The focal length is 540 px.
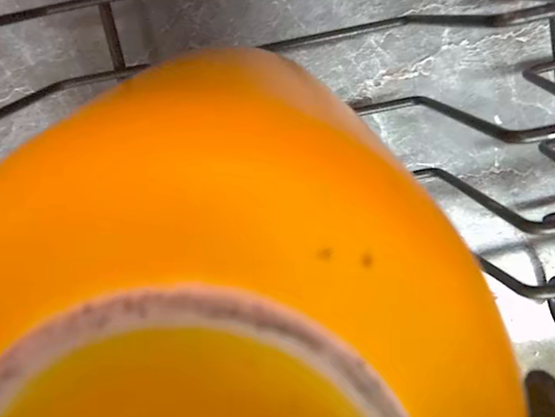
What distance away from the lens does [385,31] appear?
0.200m

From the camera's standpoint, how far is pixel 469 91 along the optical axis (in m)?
0.211

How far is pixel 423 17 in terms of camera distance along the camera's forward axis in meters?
0.198

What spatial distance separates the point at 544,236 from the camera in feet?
0.771

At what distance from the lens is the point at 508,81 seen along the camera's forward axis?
0.691 ft

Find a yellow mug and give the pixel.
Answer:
(189,286)

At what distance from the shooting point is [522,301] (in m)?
0.245

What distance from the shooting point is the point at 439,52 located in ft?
0.671

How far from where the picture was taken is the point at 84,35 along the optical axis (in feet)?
0.630
